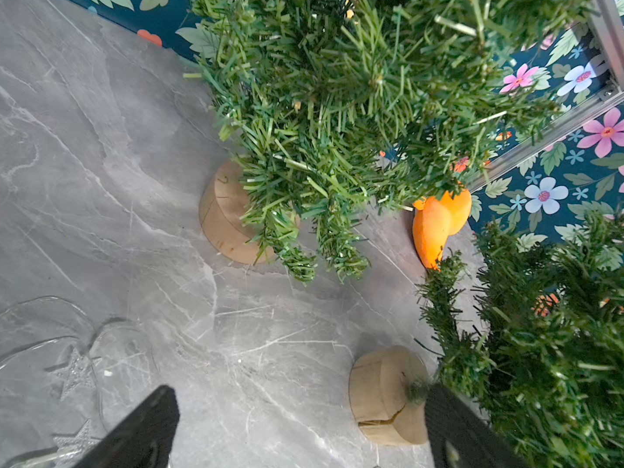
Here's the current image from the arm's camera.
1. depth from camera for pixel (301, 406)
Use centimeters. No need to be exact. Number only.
30
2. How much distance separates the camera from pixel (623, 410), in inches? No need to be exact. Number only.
6
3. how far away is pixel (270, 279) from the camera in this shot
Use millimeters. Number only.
346
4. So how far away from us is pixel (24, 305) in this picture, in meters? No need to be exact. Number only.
0.21
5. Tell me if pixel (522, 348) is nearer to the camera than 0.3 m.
yes
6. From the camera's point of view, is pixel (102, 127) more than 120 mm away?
yes
